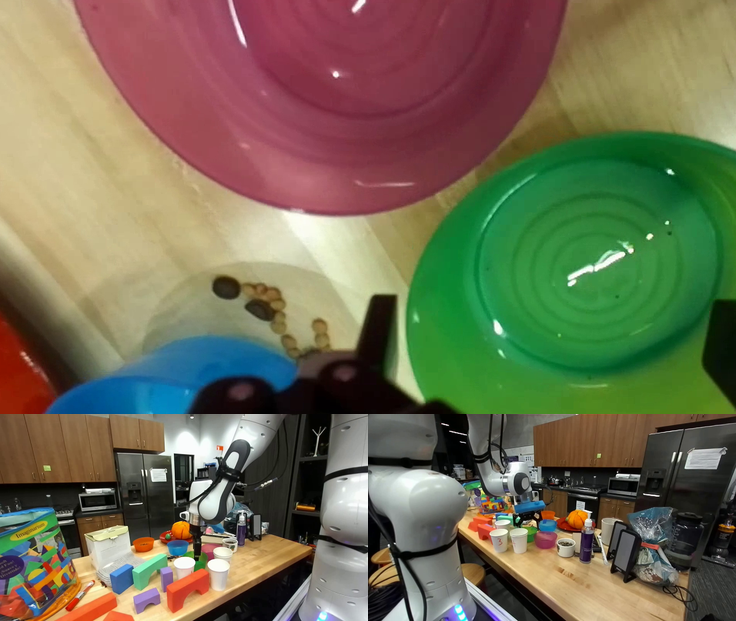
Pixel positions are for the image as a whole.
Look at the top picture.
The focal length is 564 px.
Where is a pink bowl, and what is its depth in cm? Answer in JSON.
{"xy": [343, 156], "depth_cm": 17.5}
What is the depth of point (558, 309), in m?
0.206
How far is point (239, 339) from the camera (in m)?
0.220
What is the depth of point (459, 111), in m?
0.173
